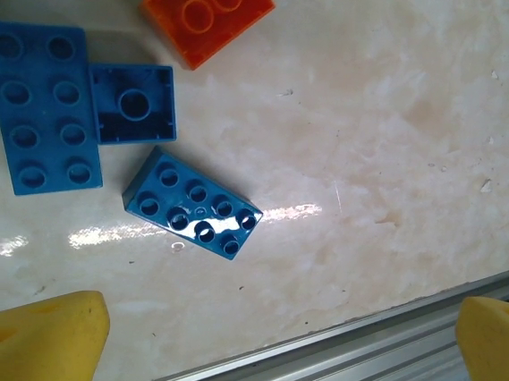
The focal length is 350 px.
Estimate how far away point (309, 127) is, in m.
0.210
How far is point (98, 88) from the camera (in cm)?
13.8
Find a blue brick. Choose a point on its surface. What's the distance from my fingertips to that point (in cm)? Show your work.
Where the fingertips would meet: pixel (283, 312), depth ≈ 9.4 cm
Blue brick: pixel (46, 117), depth ≈ 13.4 cm
Forward = object depth - fingertip depth = 13.4 - 9.4 = 4.0 cm
Right of the fingertips ≈ -9.0 cm
Down from the fingertips ≈ -6.0 cm
Distance = sqrt(forward^2 + right^2 + down^2) = sqrt(4.0^2 + (-9.0)^2 + (-6.0)^2) = 11.5 cm
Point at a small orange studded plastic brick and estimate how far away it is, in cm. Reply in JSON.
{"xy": [206, 6], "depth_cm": 14.5}
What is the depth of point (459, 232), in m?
0.312
